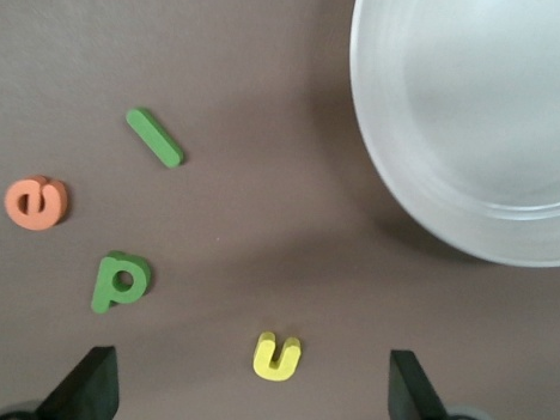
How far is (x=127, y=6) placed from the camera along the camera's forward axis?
0.202 metres

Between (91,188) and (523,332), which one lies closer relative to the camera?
(91,188)

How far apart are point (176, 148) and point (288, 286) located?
0.092 m

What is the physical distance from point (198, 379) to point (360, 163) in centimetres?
15.0

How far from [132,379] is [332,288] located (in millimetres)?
122

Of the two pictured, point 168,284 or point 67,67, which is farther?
point 168,284

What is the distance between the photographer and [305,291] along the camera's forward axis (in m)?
0.248

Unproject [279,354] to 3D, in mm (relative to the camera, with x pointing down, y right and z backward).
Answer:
(80, 0, -258)

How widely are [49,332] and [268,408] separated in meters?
0.128

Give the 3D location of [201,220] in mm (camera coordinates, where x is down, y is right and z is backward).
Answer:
(5, -39, -233)

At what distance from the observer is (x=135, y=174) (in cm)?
22.5

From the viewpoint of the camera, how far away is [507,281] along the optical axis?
25.0 centimetres

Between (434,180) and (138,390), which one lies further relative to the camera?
(138,390)

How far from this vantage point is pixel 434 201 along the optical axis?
21.7 centimetres

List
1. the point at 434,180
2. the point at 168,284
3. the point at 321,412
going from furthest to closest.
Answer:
the point at 321,412 > the point at 168,284 > the point at 434,180

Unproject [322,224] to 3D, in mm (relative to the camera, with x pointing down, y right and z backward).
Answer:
(7, 22, -236)

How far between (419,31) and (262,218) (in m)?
0.115

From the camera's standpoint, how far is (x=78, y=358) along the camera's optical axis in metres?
0.255

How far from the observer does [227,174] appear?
22.6 cm

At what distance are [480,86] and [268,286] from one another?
144 millimetres

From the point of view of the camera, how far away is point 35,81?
0.689 feet

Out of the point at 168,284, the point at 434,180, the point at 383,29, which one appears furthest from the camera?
the point at 168,284

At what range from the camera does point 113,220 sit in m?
0.232
